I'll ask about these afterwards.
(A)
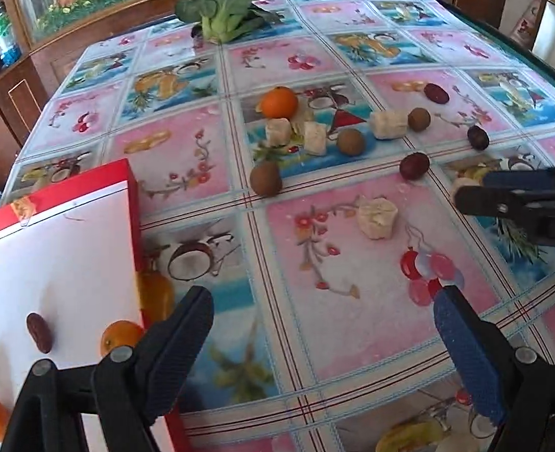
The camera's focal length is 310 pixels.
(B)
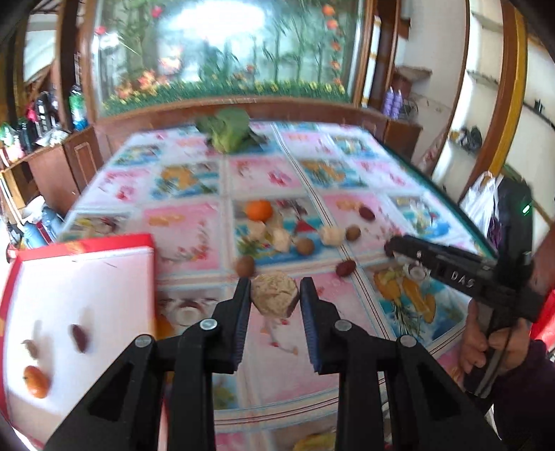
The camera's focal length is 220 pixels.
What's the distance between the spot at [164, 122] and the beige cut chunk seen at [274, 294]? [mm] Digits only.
1328

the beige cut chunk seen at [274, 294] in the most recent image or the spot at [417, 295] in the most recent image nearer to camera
beige cut chunk seen at [274, 294] in the most recent image

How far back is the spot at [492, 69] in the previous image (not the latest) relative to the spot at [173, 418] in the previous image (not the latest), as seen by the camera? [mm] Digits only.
191

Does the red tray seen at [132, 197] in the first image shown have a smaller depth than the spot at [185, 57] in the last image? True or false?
True

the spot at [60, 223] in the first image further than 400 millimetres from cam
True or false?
False

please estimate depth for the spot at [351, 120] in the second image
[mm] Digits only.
1368

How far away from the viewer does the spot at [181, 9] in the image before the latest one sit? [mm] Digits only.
375

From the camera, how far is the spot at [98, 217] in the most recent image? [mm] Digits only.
268

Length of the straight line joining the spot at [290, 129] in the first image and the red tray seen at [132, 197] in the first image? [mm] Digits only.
142

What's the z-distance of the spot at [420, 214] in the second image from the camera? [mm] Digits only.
357

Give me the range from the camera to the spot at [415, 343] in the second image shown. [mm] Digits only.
61

